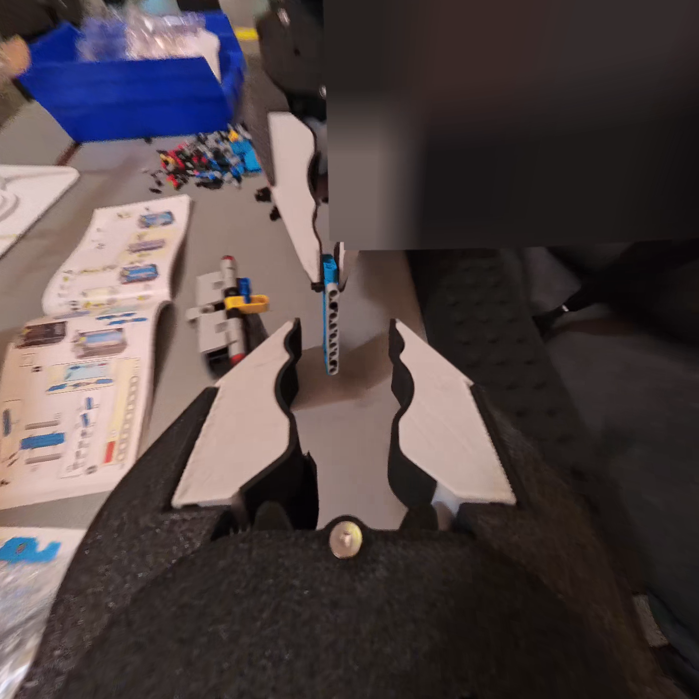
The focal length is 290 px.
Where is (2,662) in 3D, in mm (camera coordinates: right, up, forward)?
(-170, -154, 144)

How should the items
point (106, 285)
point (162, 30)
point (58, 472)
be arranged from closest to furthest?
point (58, 472)
point (106, 285)
point (162, 30)

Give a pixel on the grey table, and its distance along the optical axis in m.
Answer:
(234, 234), 0.370 m

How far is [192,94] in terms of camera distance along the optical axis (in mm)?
450

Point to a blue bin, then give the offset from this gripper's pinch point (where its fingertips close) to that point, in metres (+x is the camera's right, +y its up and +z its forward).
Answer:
(128, 94), offset (-0.336, 0.373, 0.294)

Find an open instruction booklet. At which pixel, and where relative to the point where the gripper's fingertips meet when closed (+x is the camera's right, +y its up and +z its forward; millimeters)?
(94,340), offset (-235, -6, 118)

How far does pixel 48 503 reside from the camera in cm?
22.0

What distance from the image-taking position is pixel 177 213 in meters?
0.386

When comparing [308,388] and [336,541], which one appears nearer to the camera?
[336,541]

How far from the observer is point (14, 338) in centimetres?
27.1

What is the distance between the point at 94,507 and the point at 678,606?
37.5 cm

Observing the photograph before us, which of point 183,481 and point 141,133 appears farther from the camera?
point 141,133

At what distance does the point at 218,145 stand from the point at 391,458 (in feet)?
1.841

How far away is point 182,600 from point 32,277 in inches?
18.54

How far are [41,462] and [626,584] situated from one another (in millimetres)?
411

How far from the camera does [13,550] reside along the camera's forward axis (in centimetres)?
20.6

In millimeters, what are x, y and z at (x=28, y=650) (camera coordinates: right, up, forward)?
(-159, -149, 145)

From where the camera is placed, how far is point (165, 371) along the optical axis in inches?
10.78

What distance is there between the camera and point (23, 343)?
0.882 ft

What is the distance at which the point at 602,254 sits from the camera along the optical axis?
0.829 feet

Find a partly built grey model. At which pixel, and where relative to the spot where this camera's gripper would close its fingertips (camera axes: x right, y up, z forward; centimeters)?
(223, 321), offset (-6.9, 0.1, 0.8)
